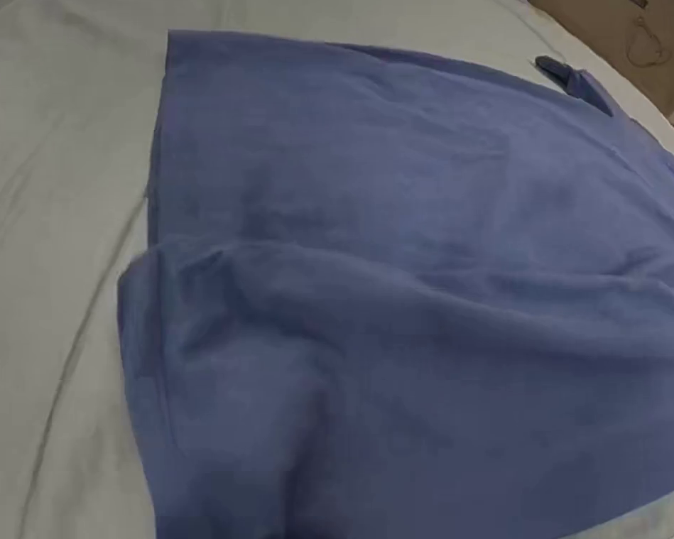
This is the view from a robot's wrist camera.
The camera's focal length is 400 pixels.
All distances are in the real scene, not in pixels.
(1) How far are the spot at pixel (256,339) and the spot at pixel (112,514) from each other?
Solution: ~8.4 centimetres
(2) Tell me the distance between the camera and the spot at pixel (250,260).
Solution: ~16.7 centimetres
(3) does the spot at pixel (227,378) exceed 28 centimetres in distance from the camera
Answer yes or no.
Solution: No
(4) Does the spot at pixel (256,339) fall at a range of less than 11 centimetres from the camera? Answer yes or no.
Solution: No
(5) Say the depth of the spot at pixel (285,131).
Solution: ~24.2 centimetres
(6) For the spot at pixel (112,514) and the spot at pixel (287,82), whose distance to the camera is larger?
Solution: The spot at pixel (287,82)
